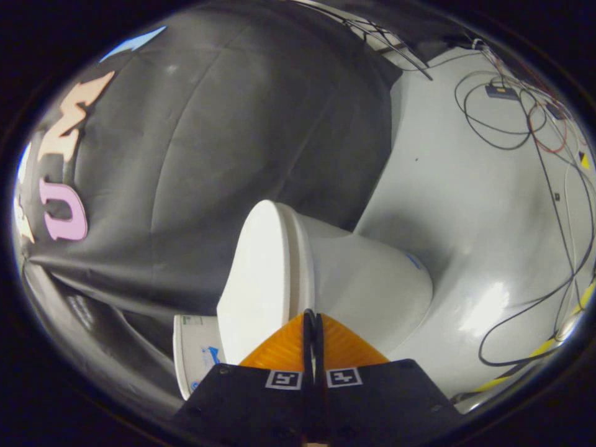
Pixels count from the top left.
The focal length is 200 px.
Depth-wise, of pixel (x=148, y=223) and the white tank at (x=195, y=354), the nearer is the white tank at (x=195, y=354).
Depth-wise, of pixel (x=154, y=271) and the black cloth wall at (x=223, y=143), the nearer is the black cloth wall at (x=223, y=143).
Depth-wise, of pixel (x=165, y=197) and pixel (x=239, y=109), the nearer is pixel (x=239, y=109).
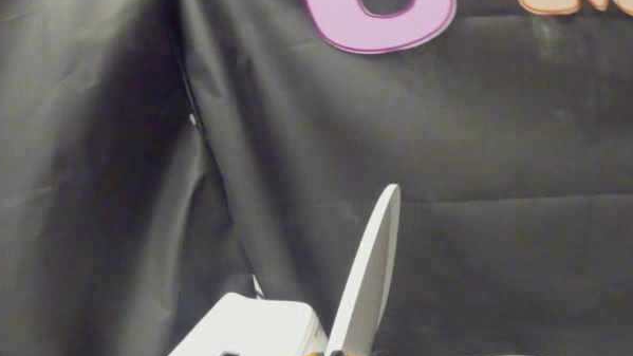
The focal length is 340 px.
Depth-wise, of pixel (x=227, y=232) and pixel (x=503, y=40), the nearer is pixel (x=503, y=40).
